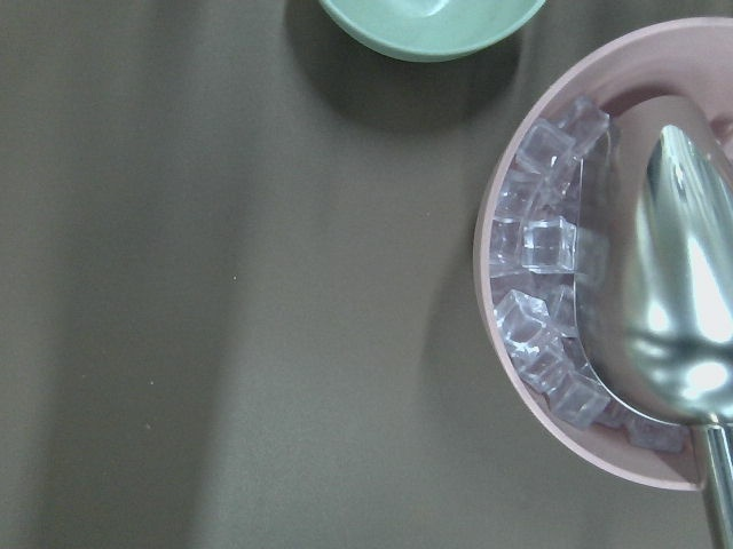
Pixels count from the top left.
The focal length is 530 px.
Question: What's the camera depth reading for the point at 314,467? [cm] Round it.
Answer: 31

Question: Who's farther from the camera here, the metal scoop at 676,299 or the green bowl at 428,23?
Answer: green bowl

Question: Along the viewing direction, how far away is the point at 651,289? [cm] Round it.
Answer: 23

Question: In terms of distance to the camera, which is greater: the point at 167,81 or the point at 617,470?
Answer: point at 167,81

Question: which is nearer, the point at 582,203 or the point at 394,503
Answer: point at 582,203

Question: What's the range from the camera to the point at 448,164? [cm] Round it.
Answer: 32

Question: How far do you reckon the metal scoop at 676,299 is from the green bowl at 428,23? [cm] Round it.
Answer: 20

